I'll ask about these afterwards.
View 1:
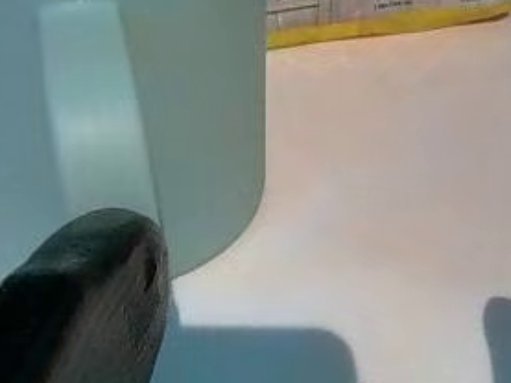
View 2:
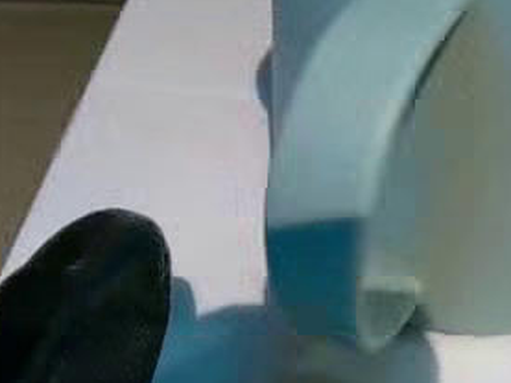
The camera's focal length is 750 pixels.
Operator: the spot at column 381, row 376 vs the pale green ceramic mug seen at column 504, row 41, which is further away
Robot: The spot at column 381, row 376
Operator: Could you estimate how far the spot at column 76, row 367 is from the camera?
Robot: 73 millimeters
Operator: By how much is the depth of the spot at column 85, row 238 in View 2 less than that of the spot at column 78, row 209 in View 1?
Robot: 21 millimeters
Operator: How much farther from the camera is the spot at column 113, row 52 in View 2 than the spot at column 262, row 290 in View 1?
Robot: 58 millimeters
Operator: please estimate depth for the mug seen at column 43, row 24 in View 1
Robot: 117 millimeters
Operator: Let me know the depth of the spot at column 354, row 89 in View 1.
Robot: 223 millimeters
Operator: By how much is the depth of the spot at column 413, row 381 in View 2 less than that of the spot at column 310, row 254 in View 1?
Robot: 47 millimeters
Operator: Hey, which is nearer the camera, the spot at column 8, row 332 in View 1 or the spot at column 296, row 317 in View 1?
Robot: The spot at column 8, row 332 in View 1
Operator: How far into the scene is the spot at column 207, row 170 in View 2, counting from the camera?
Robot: 172 millimeters
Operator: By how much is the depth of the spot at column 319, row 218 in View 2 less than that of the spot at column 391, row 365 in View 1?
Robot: 63 millimeters
